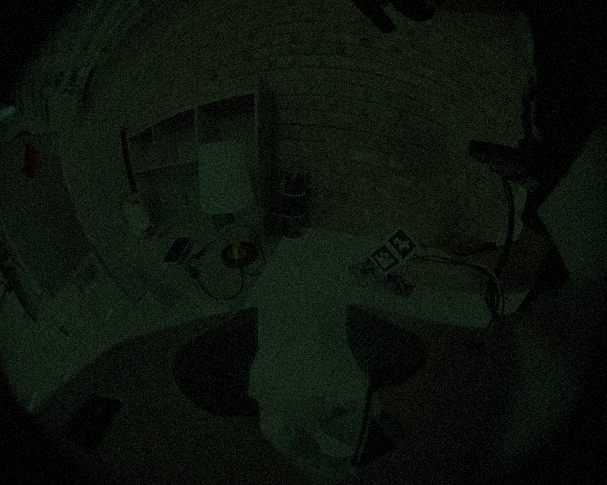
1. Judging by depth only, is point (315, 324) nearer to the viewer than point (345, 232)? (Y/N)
Y
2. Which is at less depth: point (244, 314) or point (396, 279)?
Pretty sure it's point (244, 314).
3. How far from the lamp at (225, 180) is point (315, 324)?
About 41.0 centimetres.
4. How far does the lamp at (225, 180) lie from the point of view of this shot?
Estimated at 31.0 centimetres.
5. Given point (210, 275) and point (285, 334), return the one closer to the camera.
Closer: point (285, 334)
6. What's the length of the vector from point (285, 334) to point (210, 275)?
Estimated: 31.6 centimetres.
